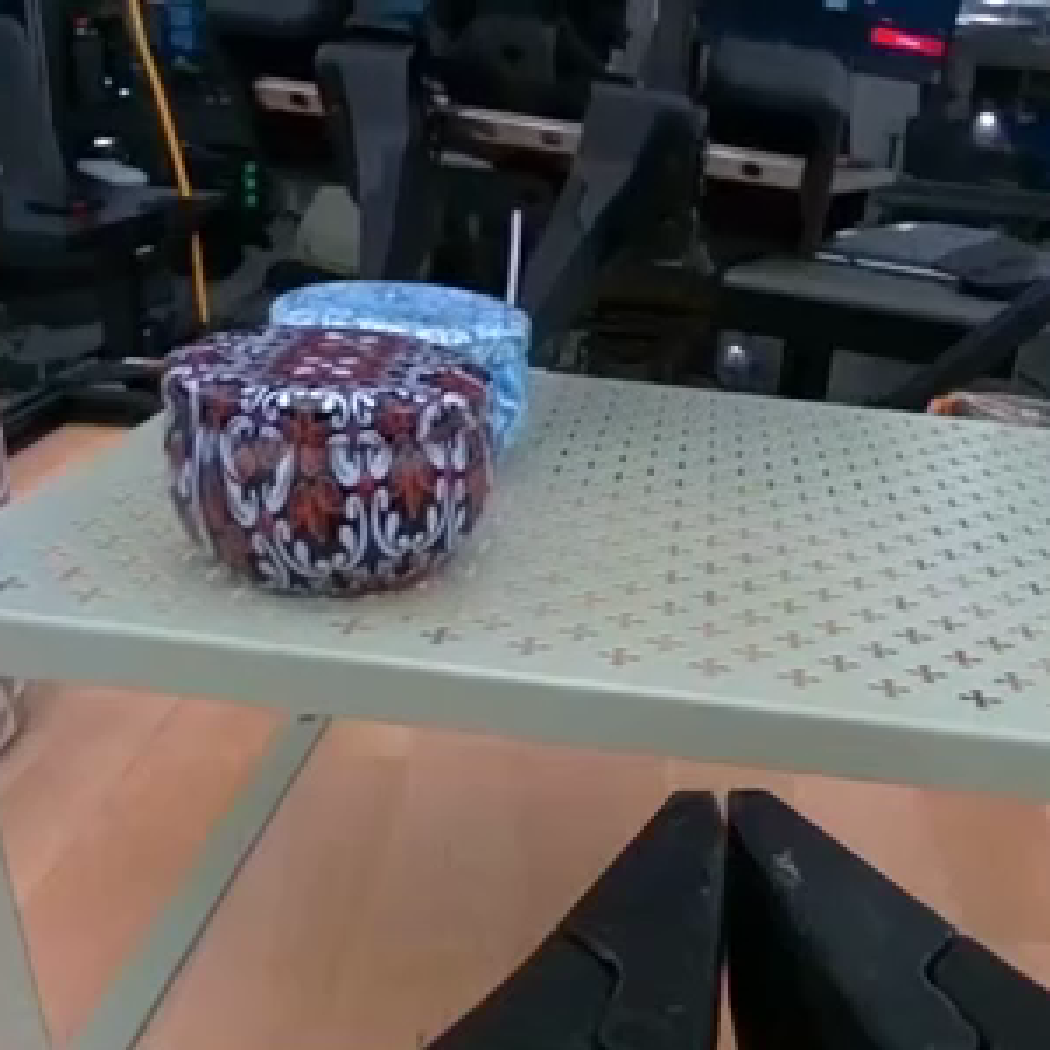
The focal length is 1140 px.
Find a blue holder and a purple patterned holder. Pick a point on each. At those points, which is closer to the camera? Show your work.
Blue holder: pixel (463, 316), depth ≈ 25.5 cm
Purple patterned holder: pixel (330, 421), depth ≈ 18.1 cm
Depths: 18.1 < 25.5
Answer: purple patterned holder
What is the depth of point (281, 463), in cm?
18.2
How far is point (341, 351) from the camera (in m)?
0.202
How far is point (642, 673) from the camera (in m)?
0.189
